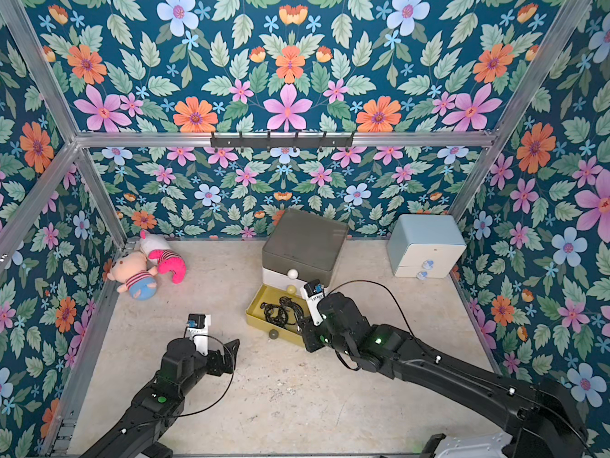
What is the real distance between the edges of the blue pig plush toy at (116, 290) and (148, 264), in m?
0.125
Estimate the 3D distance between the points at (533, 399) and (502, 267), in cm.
64.8
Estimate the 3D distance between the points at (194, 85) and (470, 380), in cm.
86.3
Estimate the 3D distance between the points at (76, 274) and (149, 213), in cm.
31.5
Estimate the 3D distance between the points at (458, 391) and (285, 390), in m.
0.482
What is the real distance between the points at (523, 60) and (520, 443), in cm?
87.9
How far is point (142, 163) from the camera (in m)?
1.026
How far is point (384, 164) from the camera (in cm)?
103.7
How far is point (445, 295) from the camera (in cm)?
109.1
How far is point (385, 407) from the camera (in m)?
0.862
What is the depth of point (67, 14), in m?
0.734
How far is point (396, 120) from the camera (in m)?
0.924
